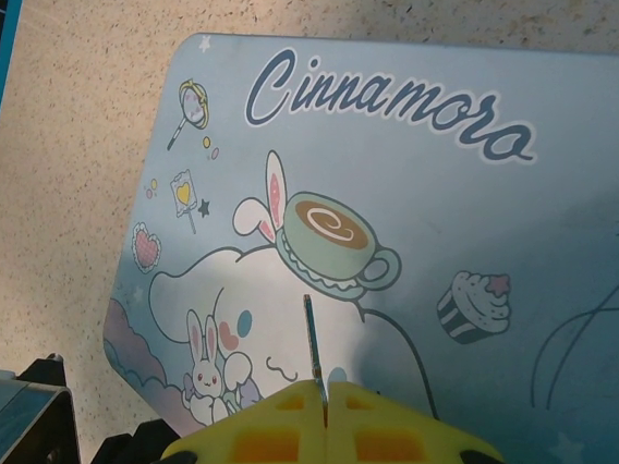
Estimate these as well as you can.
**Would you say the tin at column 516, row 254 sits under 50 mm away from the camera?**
No

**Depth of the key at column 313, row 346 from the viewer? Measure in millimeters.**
102 mm

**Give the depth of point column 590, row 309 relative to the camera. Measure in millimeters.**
70 mm

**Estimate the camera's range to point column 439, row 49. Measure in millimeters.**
94 mm

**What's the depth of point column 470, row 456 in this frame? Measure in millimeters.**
60 mm

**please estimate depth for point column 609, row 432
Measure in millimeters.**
67 mm

